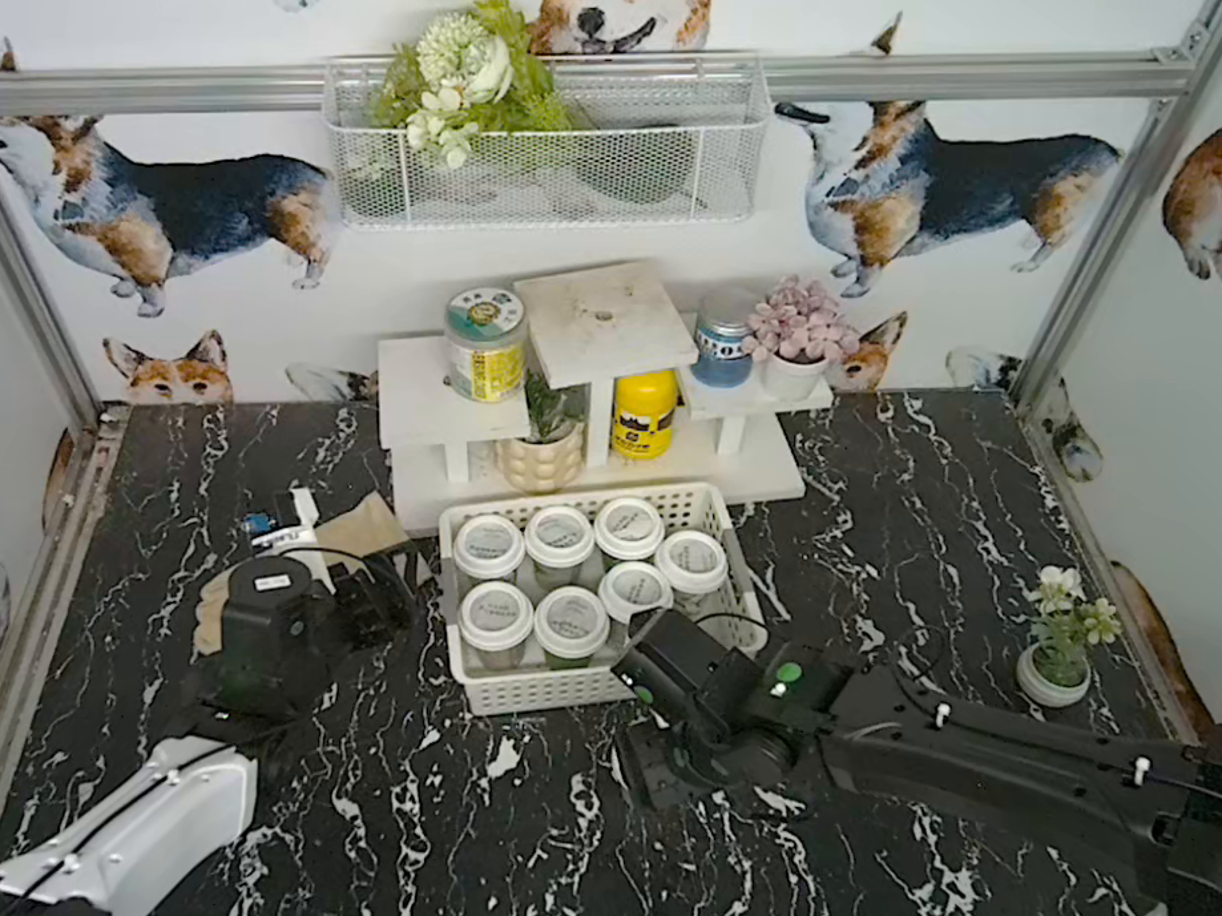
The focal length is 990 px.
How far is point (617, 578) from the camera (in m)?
0.977
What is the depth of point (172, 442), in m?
1.213
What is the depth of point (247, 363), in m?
1.237
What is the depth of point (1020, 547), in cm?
110.0
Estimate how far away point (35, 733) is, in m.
0.963
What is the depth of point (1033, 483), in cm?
115.9
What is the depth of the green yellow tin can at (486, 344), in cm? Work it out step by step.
Actual size ≈ 11.6 cm
Edges: (486, 286), (486, 403)
Size in the image = 403 - 286 = 117 px
Depth = focal length · actual size / size in the image = 990 · 11.6 / 117 = 98.2 cm
